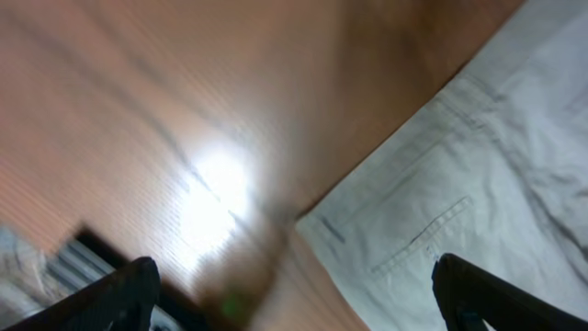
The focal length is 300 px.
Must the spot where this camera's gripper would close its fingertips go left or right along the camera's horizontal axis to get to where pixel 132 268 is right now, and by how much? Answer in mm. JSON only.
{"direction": "left", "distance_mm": 44}

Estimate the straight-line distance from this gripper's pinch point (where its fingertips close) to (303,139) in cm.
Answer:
22.3

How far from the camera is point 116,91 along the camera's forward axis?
0.984ft

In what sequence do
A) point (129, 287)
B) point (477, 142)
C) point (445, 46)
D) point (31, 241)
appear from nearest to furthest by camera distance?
1. point (129, 287)
2. point (445, 46)
3. point (477, 142)
4. point (31, 241)

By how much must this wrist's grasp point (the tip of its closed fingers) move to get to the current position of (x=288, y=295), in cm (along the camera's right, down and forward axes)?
(-0.9, 12.2, 26.2)

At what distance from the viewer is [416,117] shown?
303 mm

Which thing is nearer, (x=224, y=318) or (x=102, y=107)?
(x=102, y=107)

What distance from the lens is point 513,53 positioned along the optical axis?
287 millimetres

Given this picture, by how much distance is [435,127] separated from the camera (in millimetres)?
305

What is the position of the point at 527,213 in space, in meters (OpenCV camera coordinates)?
(0.257, 0.053, 0.327)

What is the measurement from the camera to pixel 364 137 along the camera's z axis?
1.013ft

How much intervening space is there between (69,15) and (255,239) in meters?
0.291

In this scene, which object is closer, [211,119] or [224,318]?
[211,119]

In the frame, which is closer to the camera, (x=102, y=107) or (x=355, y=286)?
(x=102, y=107)

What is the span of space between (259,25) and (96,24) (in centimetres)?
15.8

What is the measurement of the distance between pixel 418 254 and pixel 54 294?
1.432 feet

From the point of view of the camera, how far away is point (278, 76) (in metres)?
0.295

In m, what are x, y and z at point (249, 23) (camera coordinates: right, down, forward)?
(-0.044, -0.135, 0.283)

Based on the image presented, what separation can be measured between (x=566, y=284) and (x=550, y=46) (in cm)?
27.3

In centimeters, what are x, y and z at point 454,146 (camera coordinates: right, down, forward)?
(16.5, -2.0, 31.0)

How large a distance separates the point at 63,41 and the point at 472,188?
0.444 metres

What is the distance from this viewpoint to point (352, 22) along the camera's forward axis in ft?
0.924

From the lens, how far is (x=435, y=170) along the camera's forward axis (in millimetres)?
316

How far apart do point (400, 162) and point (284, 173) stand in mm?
123

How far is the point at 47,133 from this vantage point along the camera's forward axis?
31.2 centimetres

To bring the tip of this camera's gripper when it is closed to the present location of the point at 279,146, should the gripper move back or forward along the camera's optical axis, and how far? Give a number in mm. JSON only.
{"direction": "forward", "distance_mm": 217}

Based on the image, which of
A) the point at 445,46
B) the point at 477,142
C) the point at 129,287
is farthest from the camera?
the point at 477,142
